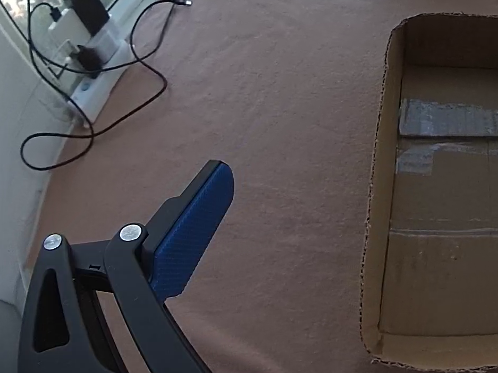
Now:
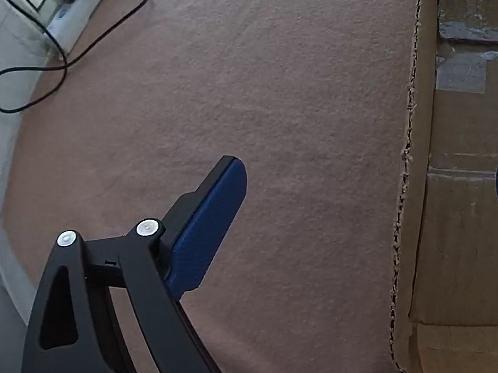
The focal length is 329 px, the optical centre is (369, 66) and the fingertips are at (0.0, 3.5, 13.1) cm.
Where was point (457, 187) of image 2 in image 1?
[409, 241]
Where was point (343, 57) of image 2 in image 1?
[328, 149]
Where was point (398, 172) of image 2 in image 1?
[368, 231]
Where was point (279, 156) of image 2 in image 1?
[284, 221]
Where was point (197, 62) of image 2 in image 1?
[215, 147]
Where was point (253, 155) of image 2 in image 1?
[265, 220]
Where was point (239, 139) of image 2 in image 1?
[254, 208]
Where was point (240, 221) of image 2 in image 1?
[257, 266]
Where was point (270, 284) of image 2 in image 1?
[280, 309]
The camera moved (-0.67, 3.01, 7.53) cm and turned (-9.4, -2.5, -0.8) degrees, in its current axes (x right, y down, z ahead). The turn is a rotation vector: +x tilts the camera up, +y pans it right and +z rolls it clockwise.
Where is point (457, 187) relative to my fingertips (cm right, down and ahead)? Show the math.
Match in image 1: (409, 241)
Lens distortion: large, but it has little effect on this depth
Corrected for the turn = (409, 241) rotated by (9.4, 2.5, 0.8) degrees = (418, 178)
Shift in x = 418 - 457 = -39 px
Pixels from centre = 418 - 369 = 49 px
Depth = (focal length * move right - pixels from centre * move ahead) / shift = (329 * (-0.67) - 49 * 7.53) / (-39) = (-220.43 - 368.97) / (-39) = -589.4 / (-39) = 15.1 cm
Right of the camera ≈ 4.3 cm
Down from the camera ≈ 6.0 cm
From the fingertips = (right, down, depth) - fingertips = (4.3, 6.0, 15.1) - (0.0, 3.5, 13.1) = (4.3, 2.5, 2.0) cm
Between the fingers? no
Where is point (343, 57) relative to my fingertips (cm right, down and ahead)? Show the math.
Match in image 1: (328, 149)
Lens distortion: too large to triangulate
Estimated depth ≈ 20.5 cm
Right of the camera = (x - centre x) * depth / focal length = (343 - 369) * 20.5 / 329 = -1.6 cm
Down from the camera = (y - centre y) * depth / focal length = (57 - 66) * 20.5 / 329 = -0.6 cm
From the fingertips = (right, down, depth) - fingertips = (-1.6, -0.6, 20.5) - (0.0, 3.5, 13.1) = (-1.6, -4.1, 7.4) cm
Between the fingers? no
